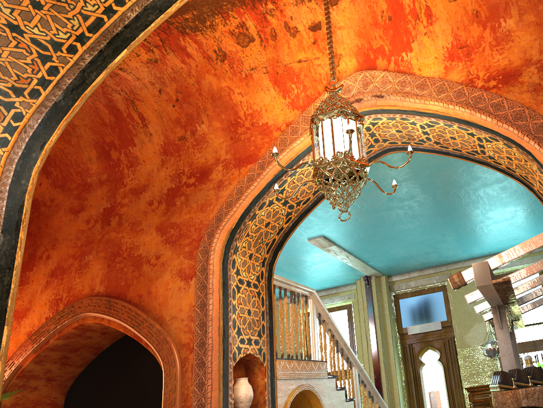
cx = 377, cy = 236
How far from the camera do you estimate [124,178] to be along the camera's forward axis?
587 centimetres

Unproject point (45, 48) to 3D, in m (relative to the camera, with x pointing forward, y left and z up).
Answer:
(2.95, 2.21, 1.22)

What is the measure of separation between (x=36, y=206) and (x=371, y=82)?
16.5 ft

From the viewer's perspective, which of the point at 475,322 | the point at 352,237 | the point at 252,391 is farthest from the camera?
the point at 475,322

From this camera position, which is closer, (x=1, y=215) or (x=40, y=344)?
(x=1, y=215)

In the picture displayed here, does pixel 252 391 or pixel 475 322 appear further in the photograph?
pixel 475 322

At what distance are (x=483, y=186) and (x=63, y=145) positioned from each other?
20.2ft

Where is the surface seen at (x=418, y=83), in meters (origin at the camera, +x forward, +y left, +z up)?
(4.77, -0.37, 1.62)

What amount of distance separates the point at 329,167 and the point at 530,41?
2.48 meters

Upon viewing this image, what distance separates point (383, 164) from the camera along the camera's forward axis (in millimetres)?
6455

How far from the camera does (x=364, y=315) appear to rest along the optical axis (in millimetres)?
11975

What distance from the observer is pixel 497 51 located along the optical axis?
4585mm

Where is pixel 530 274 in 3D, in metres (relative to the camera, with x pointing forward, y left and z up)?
(6.38, -2.12, -0.54)

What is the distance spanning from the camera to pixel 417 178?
6998mm

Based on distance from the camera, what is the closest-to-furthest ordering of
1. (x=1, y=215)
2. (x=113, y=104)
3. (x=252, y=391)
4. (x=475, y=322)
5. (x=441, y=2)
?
(x=1, y=215) < (x=441, y=2) < (x=252, y=391) < (x=113, y=104) < (x=475, y=322)

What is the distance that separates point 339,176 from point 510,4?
2.48 metres

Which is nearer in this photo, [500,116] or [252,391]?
[500,116]

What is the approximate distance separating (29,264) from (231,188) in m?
3.19

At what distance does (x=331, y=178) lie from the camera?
3577 mm

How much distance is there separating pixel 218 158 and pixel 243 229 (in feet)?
3.09

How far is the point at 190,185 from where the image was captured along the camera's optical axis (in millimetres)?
5506

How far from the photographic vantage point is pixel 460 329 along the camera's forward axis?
11.6 meters

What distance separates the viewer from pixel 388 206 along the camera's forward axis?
25.9 feet
